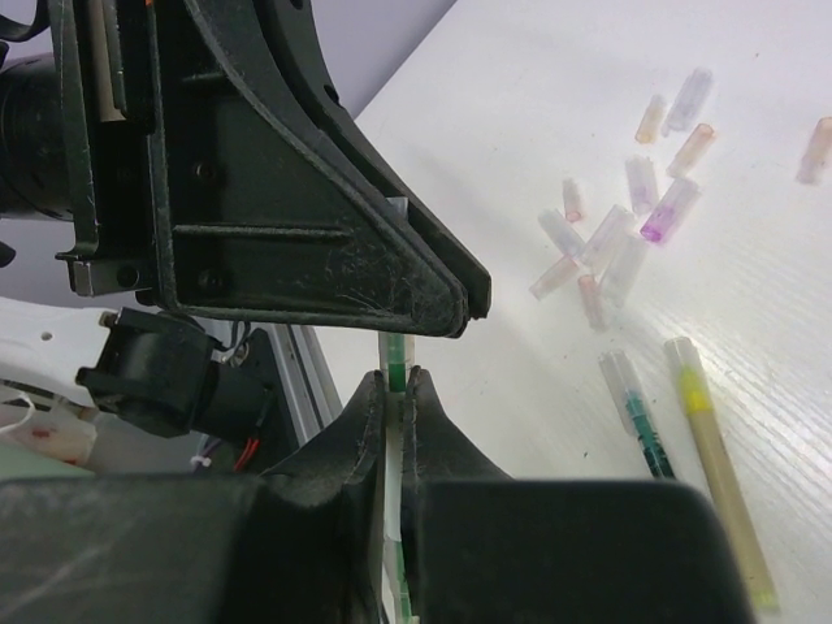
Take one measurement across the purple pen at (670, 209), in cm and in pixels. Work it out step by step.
Physical size ≈ 4.3 cm
Edges: (649, 240), (691, 181)
Apparent size = √((691 - 649)² + (240 - 181)²) = 72 px
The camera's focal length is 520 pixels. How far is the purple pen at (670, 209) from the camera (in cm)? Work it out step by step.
Depth = focal length · physical size / apparent size = 520 · 4.3 / 72 = 31.1 cm
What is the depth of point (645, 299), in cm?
28.6
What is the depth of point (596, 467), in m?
0.264
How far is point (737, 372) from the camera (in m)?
0.240
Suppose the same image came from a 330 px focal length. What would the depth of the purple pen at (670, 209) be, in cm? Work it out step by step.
Depth = focal length · physical size / apparent size = 330 · 4.3 / 72 = 19.7 cm
